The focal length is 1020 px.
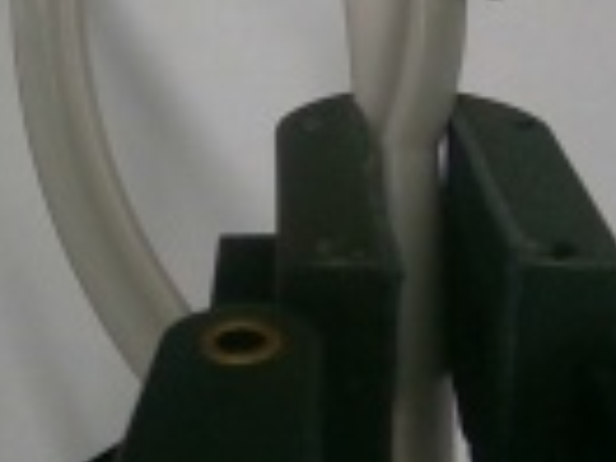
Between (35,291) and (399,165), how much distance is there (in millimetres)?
164

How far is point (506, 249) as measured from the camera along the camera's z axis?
0.08 meters

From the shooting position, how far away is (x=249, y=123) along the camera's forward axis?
0.25 m

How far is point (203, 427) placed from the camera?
62mm

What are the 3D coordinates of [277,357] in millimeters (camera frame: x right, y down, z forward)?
(-2, 8, 69)

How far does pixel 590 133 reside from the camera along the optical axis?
239mm

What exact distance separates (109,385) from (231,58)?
0.09m

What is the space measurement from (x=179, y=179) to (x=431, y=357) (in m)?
0.16

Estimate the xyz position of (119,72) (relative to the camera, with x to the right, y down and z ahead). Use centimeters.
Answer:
(-4.9, -4.1, 26.1)

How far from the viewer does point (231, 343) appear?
0.07 meters

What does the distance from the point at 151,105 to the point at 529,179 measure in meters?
0.18

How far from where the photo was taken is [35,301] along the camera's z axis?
0.785 ft

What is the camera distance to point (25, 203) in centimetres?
24.9

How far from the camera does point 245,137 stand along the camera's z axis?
24.9cm

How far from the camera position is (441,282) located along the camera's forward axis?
0.09m

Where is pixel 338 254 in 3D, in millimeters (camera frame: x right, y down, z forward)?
(2, 2, 76)
